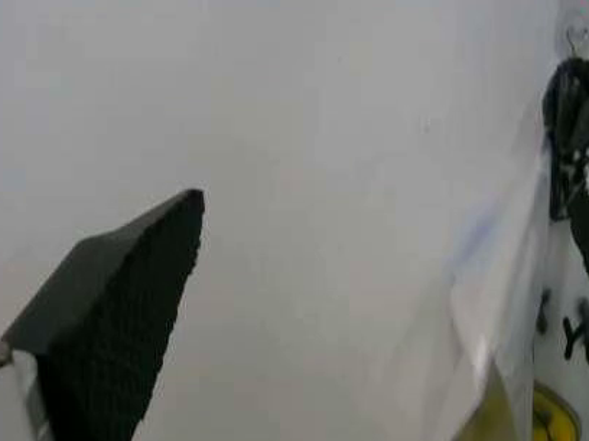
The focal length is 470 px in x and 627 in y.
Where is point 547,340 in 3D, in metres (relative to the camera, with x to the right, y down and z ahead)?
(0.245, 0.088, 0.430)

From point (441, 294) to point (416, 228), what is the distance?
0.056 meters

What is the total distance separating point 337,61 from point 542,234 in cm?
22.0

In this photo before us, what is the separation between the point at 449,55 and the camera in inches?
16.09

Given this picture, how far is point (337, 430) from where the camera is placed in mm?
450

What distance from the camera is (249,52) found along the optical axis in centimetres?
40.1

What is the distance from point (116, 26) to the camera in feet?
1.293

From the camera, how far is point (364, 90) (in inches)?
16.13

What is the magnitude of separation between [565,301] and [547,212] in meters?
0.068

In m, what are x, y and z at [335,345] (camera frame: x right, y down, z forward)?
(0.040, 0.087, 0.439)

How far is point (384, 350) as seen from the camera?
442 millimetres

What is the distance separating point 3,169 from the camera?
404 mm

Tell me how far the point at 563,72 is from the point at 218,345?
0.362m

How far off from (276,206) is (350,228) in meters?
0.068

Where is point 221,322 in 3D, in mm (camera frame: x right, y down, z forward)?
(-64, 68, 431)

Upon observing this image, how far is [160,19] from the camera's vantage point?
1.295 feet

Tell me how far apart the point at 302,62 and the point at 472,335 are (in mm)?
222

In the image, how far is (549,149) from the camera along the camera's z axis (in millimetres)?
400
